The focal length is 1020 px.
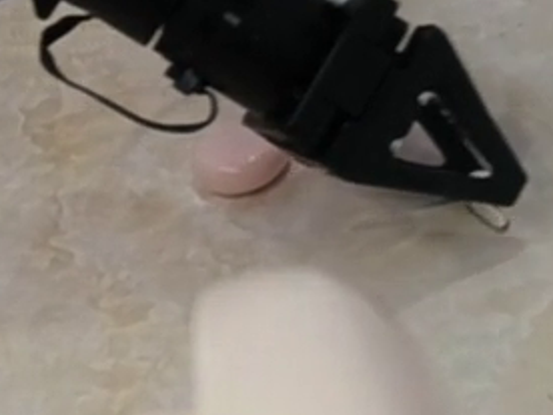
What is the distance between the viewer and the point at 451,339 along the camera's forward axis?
15.81 inches

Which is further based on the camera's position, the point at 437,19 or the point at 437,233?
the point at 437,19

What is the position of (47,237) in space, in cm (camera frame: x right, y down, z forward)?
(-11.6, 1.6, 51.0)

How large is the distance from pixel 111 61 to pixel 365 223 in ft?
0.80

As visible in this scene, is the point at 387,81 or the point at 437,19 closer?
the point at 387,81

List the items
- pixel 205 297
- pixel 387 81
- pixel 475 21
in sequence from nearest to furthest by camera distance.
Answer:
pixel 387 81
pixel 205 297
pixel 475 21

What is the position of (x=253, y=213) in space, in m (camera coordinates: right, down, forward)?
(-0.011, 0.003, 0.488)

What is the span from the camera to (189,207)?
1.648 ft

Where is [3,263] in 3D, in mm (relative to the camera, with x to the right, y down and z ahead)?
(-137, 29, 502)

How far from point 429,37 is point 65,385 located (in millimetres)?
210

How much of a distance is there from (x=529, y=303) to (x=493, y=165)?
0.186 feet

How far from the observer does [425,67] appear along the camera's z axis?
1.251ft

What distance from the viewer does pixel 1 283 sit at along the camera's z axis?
0.49 meters

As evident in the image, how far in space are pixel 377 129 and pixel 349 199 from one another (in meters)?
0.10

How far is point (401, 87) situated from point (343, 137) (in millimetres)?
29

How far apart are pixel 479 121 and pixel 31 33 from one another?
0.40 m

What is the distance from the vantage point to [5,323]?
1.532ft

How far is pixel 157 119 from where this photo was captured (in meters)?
0.57

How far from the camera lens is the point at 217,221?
49.0 cm

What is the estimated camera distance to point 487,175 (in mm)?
407

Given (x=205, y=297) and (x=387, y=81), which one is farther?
(x=205, y=297)

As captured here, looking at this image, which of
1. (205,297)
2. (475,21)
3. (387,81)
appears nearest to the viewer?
(387,81)

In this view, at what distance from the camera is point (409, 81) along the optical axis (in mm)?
379
